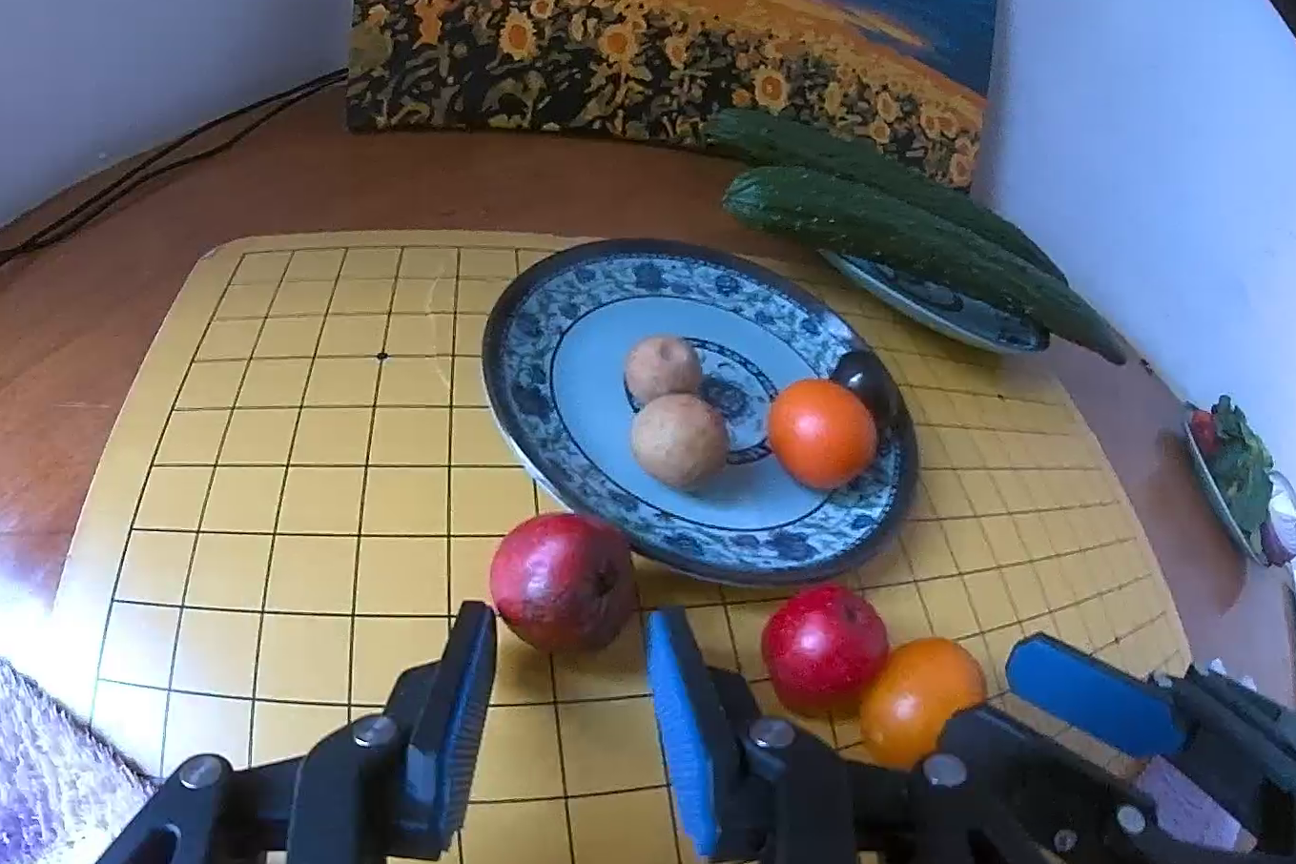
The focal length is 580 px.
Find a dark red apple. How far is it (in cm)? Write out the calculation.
Location: (564, 574)
Edges: (490, 588), (634, 577)
Span in the image = √((634 − 490)² + (588 − 577)²) = 144 px
Real span ≈ 3.0 cm
Distance = focal length × real span / span in the image = 580 × 3.0 / 144 = 12.1 cm
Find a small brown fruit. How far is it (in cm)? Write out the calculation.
Location: (680, 444)
Edges: (637, 461), (722, 417)
Span in the image = √((722 − 637)² + (461 − 417)²) = 96 px
Real span ≈ 2.6 cm
Distance = focal length × real span / span in the image = 580 × 2.6 / 96 = 15.7 cm
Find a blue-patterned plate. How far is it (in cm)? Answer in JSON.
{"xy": [558, 337], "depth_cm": 19.1}
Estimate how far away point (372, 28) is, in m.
0.261
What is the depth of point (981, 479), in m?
0.193
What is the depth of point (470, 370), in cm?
18.4
